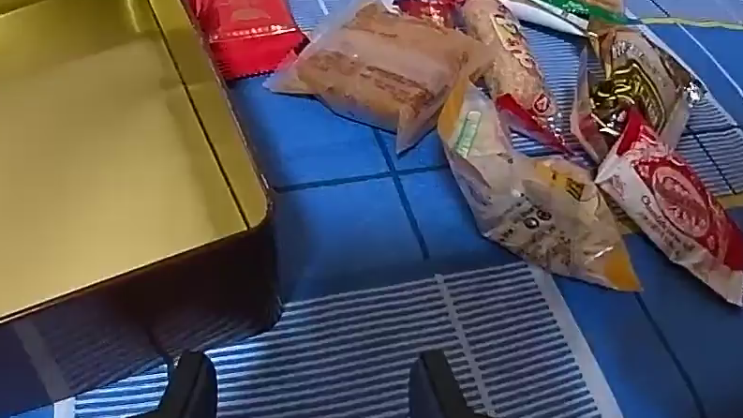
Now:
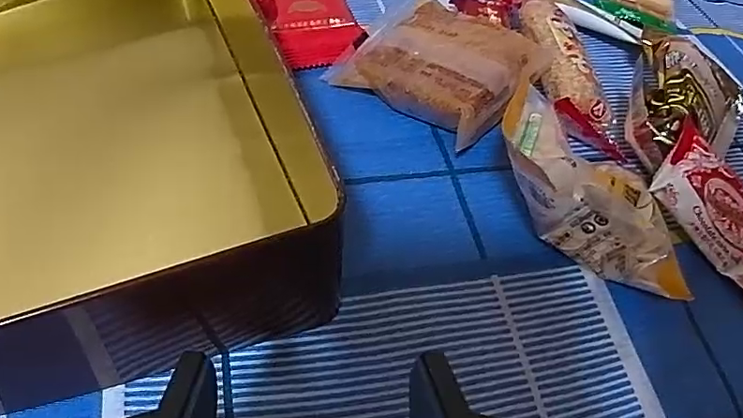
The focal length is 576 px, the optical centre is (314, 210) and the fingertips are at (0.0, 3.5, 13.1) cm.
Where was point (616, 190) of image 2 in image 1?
[557, 184]
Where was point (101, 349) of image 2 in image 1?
[51, 362]
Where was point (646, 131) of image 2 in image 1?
[591, 123]
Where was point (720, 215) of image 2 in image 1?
[670, 203]
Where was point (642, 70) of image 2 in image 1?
[587, 62]
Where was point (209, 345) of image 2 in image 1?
[155, 355]
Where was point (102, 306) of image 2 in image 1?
[51, 318]
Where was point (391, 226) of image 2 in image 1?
[334, 229]
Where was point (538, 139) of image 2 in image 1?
[476, 136]
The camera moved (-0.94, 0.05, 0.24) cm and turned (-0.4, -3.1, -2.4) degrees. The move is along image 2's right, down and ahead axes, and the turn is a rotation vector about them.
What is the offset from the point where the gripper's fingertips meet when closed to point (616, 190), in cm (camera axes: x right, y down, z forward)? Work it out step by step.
Same point in image 1: (557, 184)
Lens distortion: too large to triangulate
Depth by eye: about 18.1 cm
Right of the camera: about 10.5 cm
Down from the camera: about -0.7 cm
Offset = (right, down, depth) - fingertips = (10.5, -0.7, 18.1) - (0.0, 3.5, 13.1) = (10.5, -4.2, 5.0) cm
Is that point where the fingertips would close? no
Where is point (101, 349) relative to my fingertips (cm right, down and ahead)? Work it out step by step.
Same point in image 1: (51, 362)
Lens distortion: too large to triangulate
Depth by eye: about 14.9 cm
Right of the camera: about -5.9 cm
Down from the camera: about 3.8 cm
Offset = (right, down, depth) - fingertips = (-5.9, 3.8, 14.9) - (0.0, 3.5, 13.1) = (-5.9, 0.3, 1.8) cm
Is that point where the fingertips would close? no
